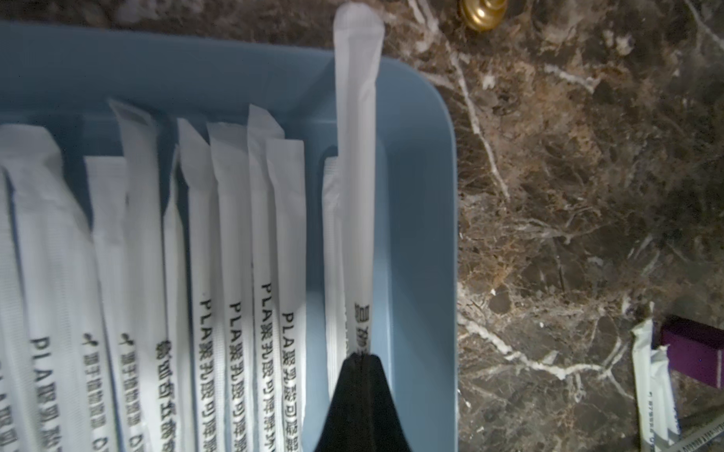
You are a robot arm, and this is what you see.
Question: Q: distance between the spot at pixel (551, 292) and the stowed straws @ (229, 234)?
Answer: About 0.19 m apart.

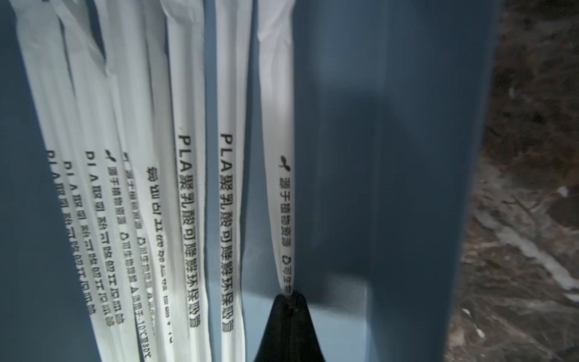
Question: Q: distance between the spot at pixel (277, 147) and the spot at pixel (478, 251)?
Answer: About 0.09 m apart.

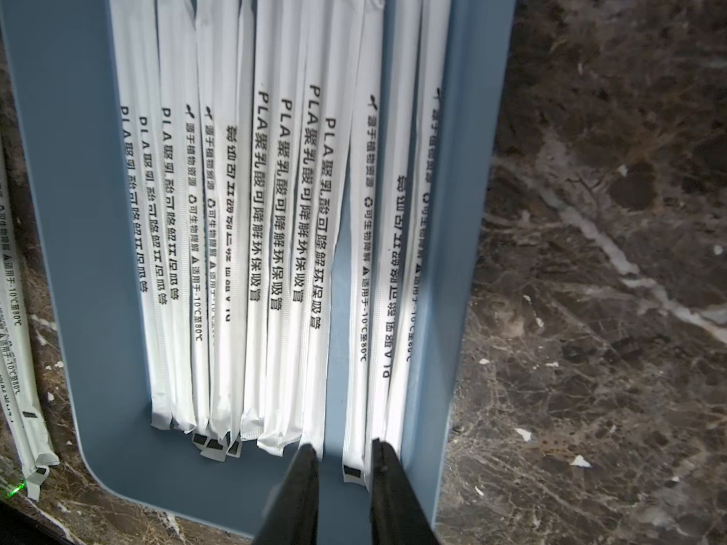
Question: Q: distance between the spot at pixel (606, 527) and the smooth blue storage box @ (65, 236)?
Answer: About 0.29 m apart.

